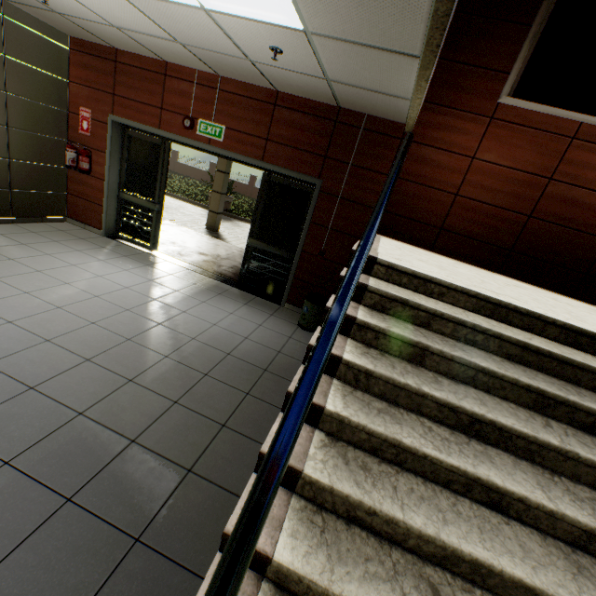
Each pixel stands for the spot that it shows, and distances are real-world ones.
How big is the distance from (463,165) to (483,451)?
3885mm

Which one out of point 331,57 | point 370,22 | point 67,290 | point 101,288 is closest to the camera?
point 370,22

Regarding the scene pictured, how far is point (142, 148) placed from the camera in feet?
18.7

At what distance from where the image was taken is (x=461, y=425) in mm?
1787

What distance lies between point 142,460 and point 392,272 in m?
2.39

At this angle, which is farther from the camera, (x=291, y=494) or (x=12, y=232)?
(x=12, y=232)

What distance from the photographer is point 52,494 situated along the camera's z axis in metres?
1.82

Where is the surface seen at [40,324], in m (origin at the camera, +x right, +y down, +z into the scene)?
(-2.74, 0.28, 3.17)

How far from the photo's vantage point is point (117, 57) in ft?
16.7

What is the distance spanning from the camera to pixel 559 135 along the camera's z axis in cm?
380

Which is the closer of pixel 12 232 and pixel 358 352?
pixel 358 352

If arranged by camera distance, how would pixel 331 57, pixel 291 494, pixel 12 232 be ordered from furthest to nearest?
pixel 12 232 > pixel 331 57 > pixel 291 494

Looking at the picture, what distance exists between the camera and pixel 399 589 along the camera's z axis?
1.26 meters

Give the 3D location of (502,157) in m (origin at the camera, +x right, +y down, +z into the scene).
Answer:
(2.76, -1.89, 4.02)

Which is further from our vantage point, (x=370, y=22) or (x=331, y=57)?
(x=331, y=57)

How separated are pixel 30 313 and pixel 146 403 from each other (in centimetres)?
191

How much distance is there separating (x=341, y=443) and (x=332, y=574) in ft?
1.82

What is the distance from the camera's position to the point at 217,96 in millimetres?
4809

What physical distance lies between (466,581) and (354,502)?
0.61 meters

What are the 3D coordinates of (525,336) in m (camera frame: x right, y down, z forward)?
(1.68, 0.29, 2.21)

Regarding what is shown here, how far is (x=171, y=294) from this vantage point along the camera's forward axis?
4.66m

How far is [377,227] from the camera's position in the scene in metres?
1.49

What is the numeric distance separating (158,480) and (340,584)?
1.43 metres
